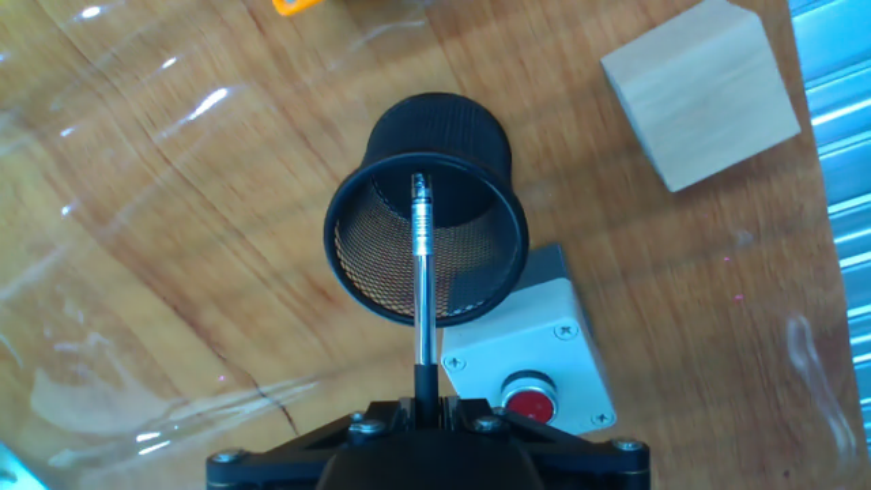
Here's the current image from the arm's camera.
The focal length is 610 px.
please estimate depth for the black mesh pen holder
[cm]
around 34.5 cm
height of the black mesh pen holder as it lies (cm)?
around 9.6 cm
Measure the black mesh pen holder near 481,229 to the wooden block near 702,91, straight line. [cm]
around 13.3 cm
